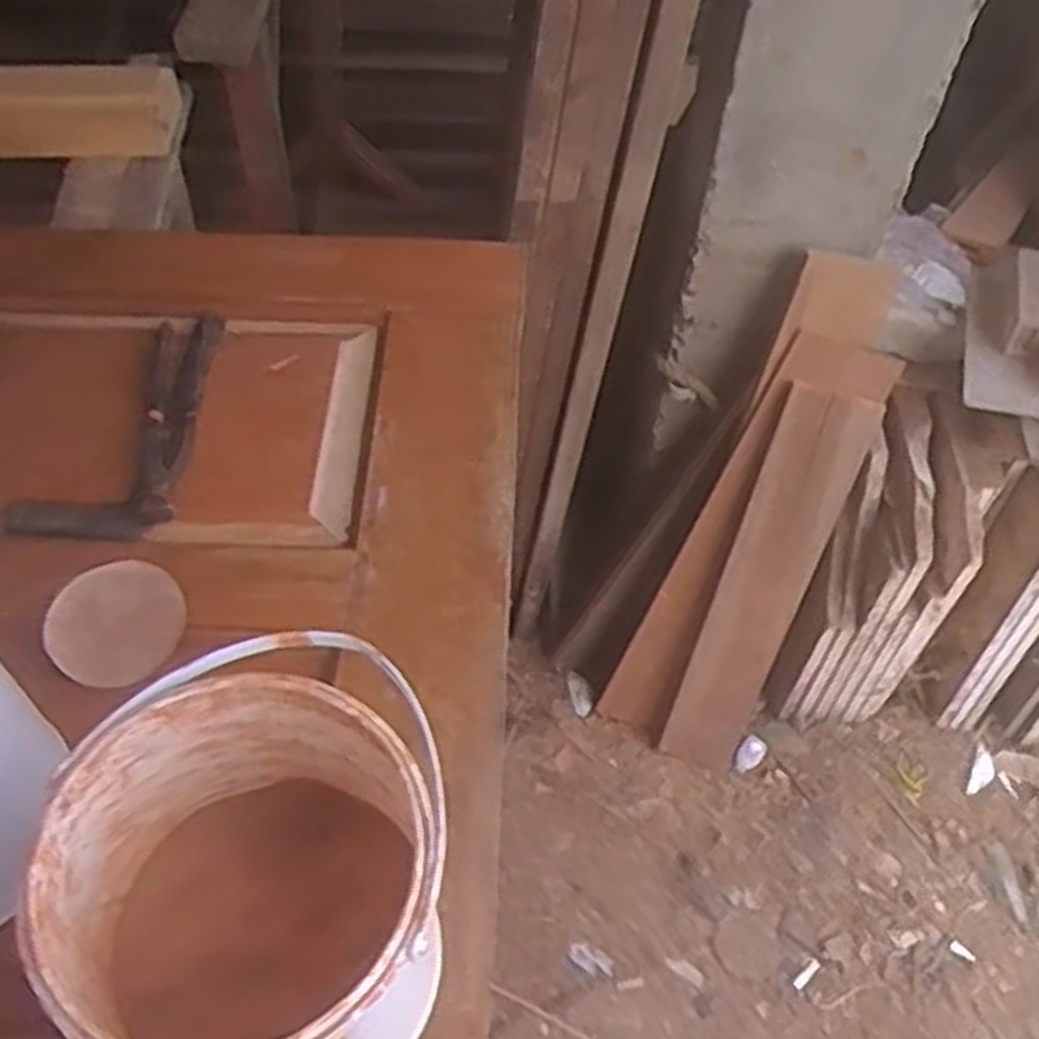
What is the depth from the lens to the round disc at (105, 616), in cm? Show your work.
Edges: (42, 623), (186, 623)
Actual size parallel to the image plane ≈ 10.4 cm
Size in the image = 186 - 42 = 144 px
Focal length ≈ 1030 px
Depth = focal length × actual size / size in the image = 1030 × 10.4 / 144 = 74.4 cm
